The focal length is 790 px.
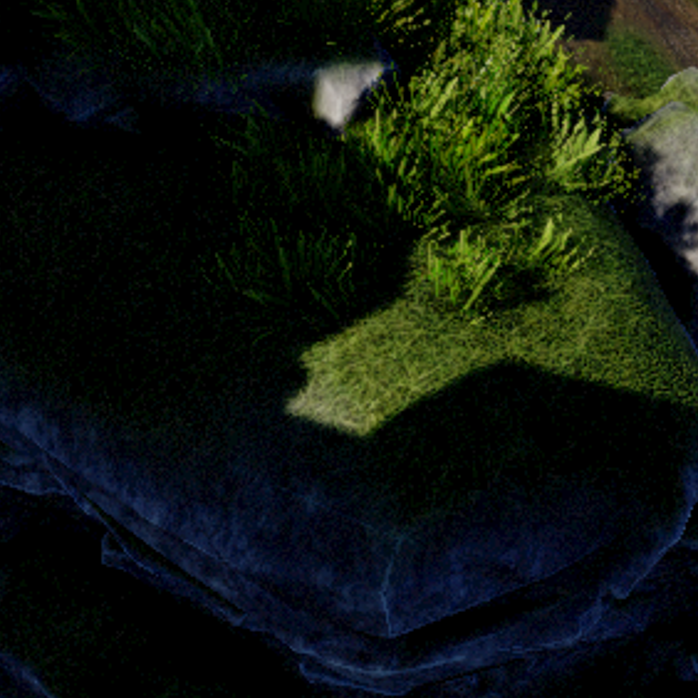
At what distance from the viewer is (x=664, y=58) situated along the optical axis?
11564mm

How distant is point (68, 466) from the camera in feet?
20.5

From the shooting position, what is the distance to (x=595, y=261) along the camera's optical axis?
255 inches

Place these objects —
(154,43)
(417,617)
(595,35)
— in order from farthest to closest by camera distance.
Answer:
(595,35) → (154,43) → (417,617)

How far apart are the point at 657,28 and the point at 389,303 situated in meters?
8.84

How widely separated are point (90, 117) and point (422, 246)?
288 centimetres

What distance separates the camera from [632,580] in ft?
18.2

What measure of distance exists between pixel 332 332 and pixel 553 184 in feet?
8.49

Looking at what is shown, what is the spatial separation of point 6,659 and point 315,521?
7.22m

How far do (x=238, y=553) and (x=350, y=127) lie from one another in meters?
3.55

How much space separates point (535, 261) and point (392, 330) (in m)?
1.50

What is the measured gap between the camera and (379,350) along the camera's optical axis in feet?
18.7

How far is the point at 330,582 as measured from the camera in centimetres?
525

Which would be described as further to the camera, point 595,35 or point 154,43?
point 595,35

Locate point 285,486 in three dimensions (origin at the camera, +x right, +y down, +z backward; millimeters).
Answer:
(-380, 931, -5365)

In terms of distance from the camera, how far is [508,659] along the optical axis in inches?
223

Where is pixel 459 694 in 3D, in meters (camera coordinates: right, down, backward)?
(1.34, 4.16, -9.10)

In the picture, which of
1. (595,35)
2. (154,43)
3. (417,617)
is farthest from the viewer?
(595,35)

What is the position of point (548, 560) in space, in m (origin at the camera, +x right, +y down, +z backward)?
(1.42, 1.50, -5.33)

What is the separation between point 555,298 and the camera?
6225 millimetres

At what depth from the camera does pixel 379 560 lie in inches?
200
